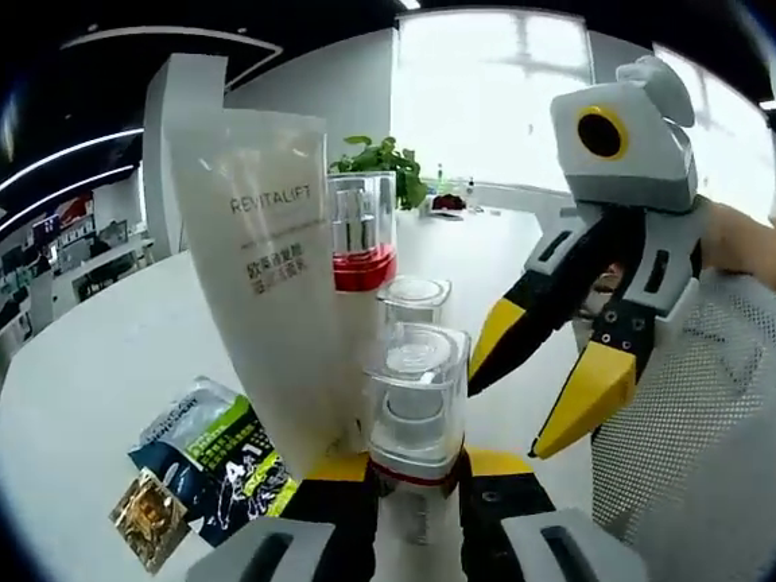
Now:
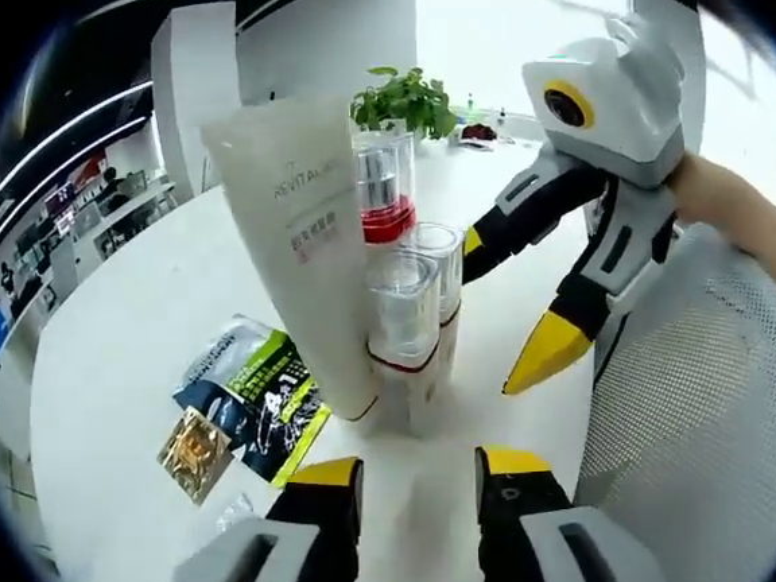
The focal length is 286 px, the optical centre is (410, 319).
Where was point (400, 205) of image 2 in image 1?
[380, 251]
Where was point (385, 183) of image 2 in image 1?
[364, 225]
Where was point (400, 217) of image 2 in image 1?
[380, 264]
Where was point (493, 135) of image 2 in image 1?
[463, 204]
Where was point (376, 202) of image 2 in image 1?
[353, 246]
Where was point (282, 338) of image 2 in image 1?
[245, 405]
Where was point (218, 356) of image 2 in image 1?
[179, 418]
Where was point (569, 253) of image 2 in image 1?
hidden
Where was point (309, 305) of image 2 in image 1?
[265, 354]
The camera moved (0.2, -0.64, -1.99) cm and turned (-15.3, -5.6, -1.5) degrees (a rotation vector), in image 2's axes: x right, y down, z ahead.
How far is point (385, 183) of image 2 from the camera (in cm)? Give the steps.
Same point in image 1: (364, 225)
Lens distortion: too large to triangulate
Depth ≈ 12.1 cm
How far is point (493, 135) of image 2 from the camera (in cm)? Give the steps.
Same point in image 1: (463, 204)
Lens distortion: too large to triangulate
Depth ≈ 120.0 cm
